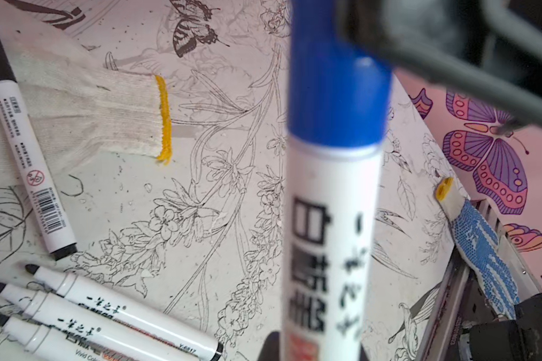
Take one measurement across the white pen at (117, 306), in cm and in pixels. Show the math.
Real size: about 12.6 cm
Endpoints: (25, 266), (222, 352)
Apparent size = sqrt((222 - 25)^2 + (352 - 266)^2) = 215 px
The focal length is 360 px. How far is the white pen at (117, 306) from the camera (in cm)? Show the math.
Distance = focal length * real size / apparent size = 360 * 12.6 / 215 = 21.1 cm
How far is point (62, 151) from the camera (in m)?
0.230
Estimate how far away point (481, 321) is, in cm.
47.8
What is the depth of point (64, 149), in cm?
23.1
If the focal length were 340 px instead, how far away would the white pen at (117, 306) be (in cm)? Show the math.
Distance = focal length * real size / apparent size = 340 * 12.6 / 215 = 19.9 cm
